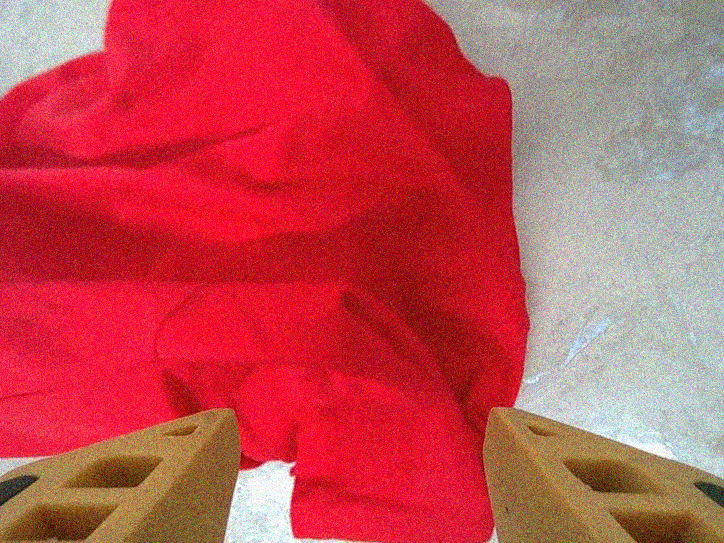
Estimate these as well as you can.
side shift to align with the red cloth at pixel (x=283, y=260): 3.4 centimeters to the left.
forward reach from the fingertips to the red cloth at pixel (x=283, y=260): 10.2 centimeters.
